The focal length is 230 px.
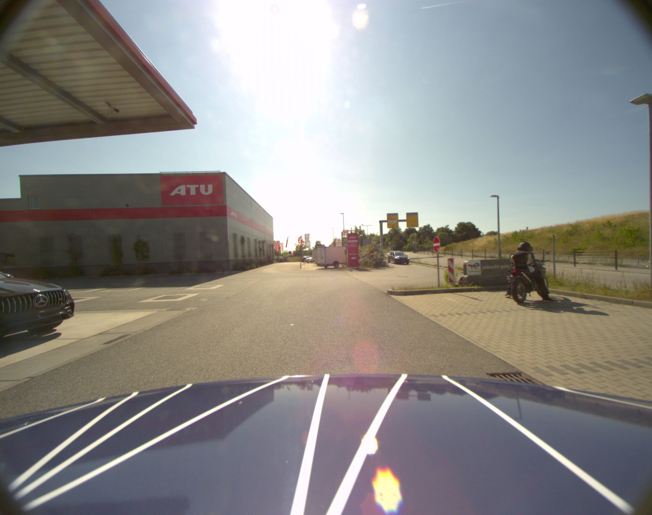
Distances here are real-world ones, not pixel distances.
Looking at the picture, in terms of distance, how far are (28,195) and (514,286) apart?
34922 millimetres

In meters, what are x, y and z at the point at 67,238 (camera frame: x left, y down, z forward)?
(23.20, -1.91, 20.43)

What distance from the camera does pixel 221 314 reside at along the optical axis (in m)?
6.83

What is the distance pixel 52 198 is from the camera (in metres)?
20.3

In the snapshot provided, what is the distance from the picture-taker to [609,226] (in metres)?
27.2

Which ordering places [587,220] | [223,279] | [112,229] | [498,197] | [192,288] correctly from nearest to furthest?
[192,288]
[498,197]
[223,279]
[112,229]
[587,220]

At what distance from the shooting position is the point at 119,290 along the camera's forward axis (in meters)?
12.5

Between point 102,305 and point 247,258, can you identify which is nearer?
point 102,305

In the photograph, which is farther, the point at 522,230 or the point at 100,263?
the point at 522,230

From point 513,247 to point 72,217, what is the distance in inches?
2138

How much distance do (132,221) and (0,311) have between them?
2107 cm

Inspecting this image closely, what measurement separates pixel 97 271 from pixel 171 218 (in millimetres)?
8029

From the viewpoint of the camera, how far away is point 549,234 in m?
34.3

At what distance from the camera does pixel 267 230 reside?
130ft

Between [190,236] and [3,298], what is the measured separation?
61.2 ft

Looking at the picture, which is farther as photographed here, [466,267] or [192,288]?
[192,288]

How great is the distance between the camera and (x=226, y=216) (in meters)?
21.1

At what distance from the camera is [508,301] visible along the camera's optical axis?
268 inches

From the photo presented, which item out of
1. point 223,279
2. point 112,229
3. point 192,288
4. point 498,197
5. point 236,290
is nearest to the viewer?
point 236,290

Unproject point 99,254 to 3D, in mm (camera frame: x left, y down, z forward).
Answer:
(20460, -516, 20602)

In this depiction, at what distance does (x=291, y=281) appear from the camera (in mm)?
14577

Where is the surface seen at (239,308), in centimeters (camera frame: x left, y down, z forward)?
(291, 160, 754)

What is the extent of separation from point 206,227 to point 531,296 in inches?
893
